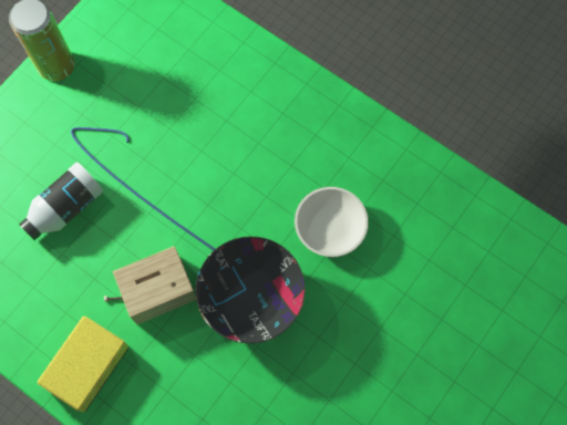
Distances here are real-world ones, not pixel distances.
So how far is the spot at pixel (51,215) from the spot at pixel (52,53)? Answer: 0.218 metres
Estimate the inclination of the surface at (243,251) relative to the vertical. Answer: 34°
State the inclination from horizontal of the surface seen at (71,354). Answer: 0°
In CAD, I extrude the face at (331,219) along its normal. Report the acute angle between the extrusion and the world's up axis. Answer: 0°
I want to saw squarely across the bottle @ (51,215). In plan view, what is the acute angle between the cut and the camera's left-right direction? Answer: 46°
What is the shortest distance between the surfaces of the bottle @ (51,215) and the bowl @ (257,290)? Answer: 0.175 metres
